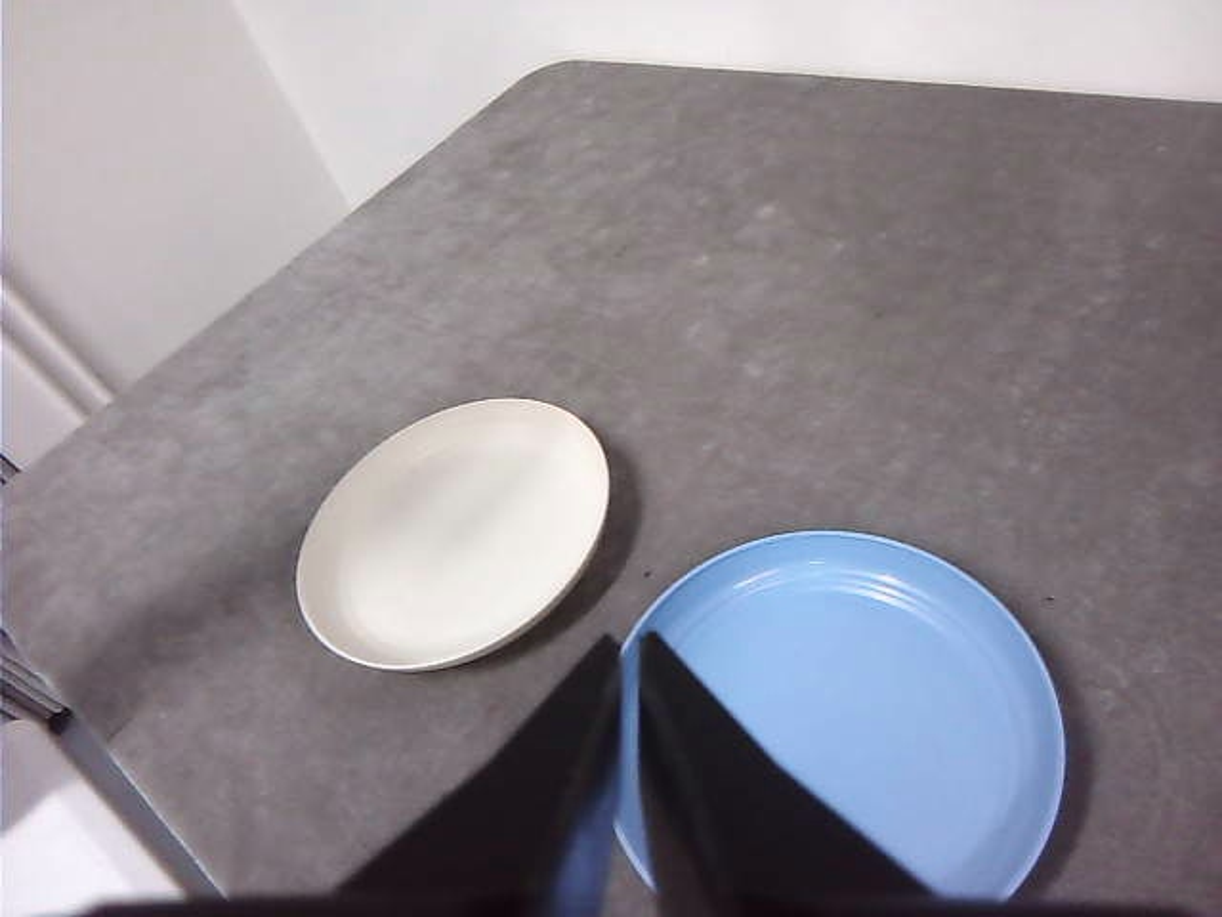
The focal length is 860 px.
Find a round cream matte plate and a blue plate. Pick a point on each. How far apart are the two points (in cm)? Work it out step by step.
Round cream matte plate: pixel (461, 530), depth ~ 54.5 cm
Blue plate: pixel (884, 679), depth ~ 40.5 cm
Gap in the image plane ~ 23.3 cm
Depth gap = 54.5 - 40.5 = 14.0 cm
Distance = sqrt(gap in the image plane**2 + depth gap**2) = sqrt(23.3**2 + 14.0**2) = 27.2 cm
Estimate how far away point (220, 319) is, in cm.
80.6
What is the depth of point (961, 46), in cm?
70.8
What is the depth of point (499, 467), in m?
0.569
